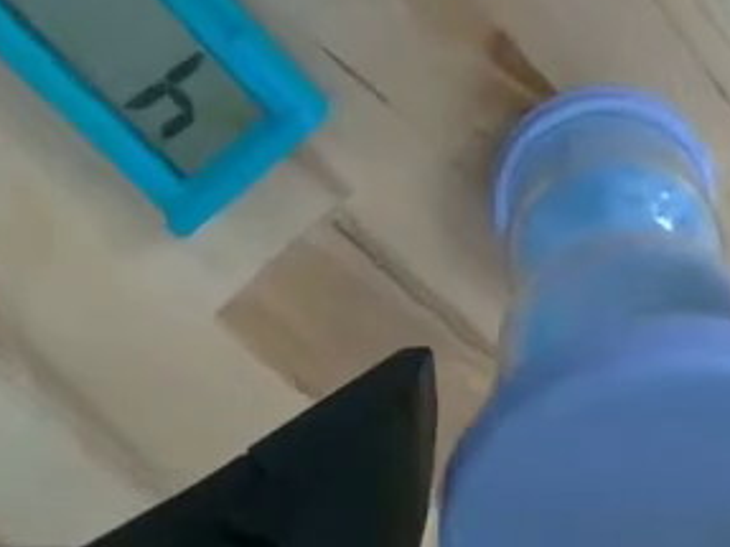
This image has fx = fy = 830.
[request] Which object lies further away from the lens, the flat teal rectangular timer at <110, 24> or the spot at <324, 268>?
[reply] It would be the spot at <324, 268>.
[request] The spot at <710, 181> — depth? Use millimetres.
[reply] Maybe 150 millimetres.
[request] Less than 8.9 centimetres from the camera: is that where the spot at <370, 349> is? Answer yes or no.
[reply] no
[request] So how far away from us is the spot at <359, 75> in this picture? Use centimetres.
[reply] Depth: 16.1 centimetres.
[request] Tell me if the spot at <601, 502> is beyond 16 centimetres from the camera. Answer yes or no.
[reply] no
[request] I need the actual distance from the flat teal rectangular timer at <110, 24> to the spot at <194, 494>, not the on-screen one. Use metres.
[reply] approx 0.107 metres
